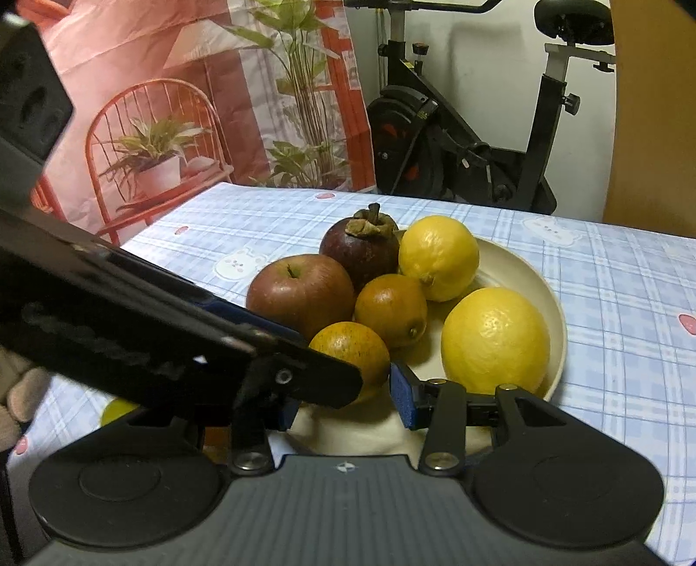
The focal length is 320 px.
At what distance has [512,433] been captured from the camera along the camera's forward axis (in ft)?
0.200

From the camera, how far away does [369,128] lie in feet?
3.347

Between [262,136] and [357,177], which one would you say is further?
[357,177]

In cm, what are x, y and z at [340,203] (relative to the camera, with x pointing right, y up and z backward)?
(-0.6, 10.2, -38.2)

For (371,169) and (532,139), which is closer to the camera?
(532,139)

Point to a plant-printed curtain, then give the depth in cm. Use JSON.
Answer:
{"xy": [260, 87], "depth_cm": 78.3}

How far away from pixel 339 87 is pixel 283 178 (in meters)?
0.350

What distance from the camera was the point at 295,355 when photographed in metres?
0.097

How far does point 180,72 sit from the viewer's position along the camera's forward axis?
25.15 inches

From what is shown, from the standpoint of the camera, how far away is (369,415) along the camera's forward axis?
6.13 inches

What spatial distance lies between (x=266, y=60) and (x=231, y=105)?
170 mm

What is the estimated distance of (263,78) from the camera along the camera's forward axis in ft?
2.531

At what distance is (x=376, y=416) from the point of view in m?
0.155

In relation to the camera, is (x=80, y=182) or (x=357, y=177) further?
(x=357, y=177)

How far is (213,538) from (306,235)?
0.316 metres

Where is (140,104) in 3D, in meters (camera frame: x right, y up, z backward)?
(-0.537, 0.482, -0.622)

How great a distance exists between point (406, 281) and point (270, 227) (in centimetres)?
23.6

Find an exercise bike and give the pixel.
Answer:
(470,143)

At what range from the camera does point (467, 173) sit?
925mm
